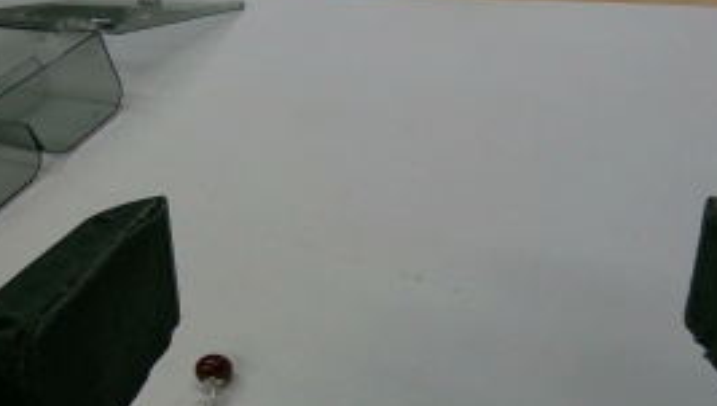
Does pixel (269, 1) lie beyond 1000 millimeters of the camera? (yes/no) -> No
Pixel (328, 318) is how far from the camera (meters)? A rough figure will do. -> 0.20
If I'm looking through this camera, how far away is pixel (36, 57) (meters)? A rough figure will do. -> 0.34
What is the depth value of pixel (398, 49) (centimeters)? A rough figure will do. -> 34
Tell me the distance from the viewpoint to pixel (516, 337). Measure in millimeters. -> 184
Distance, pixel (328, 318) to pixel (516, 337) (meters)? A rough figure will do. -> 0.06
